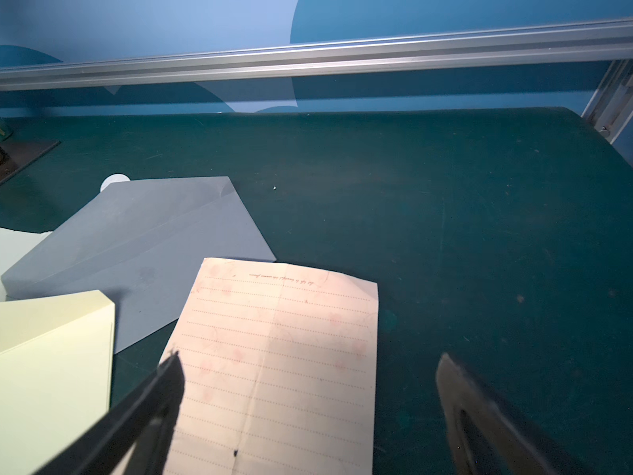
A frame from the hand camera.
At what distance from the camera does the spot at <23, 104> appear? 520 mm.
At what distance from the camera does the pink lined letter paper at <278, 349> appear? 190 mm.
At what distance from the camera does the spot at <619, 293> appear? 201 mm.
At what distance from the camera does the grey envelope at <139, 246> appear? 262 mm.
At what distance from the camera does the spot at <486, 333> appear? 190 mm.
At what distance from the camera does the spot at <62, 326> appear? 211 mm.
